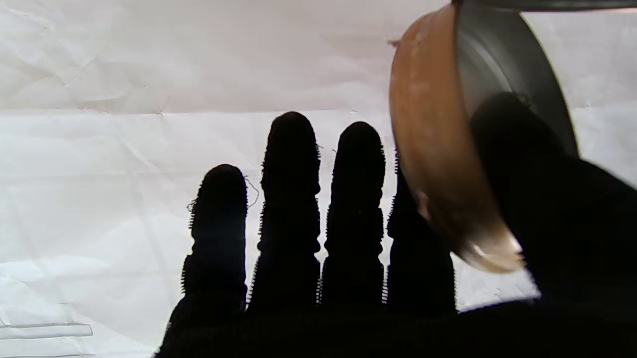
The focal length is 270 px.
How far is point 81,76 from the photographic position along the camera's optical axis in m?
0.214

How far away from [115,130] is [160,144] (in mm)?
36

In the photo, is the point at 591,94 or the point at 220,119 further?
the point at 591,94

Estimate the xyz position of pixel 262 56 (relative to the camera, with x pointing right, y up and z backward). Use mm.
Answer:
(-52, 100, -229)

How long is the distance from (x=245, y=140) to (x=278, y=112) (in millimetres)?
39

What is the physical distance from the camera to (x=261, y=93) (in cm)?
23.8

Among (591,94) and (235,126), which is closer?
(235,126)

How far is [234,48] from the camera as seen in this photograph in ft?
0.736

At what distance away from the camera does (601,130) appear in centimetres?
32.3

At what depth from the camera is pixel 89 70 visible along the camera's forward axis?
215 millimetres

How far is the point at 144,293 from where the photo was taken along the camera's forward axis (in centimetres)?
27.2

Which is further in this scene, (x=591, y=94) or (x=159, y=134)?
(x=591, y=94)

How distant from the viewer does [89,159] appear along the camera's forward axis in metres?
0.230

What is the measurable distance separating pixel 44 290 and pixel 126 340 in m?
0.092

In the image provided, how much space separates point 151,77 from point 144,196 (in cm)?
10.4

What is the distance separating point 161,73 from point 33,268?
21.9cm

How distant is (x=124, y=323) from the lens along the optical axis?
0.911 feet

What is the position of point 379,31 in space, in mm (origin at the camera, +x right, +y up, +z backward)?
(50, 128, -240)

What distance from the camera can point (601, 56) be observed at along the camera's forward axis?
296mm

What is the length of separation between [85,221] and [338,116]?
249mm

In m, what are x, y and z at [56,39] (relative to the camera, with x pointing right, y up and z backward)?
(-0.207, 0.105, -0.206)
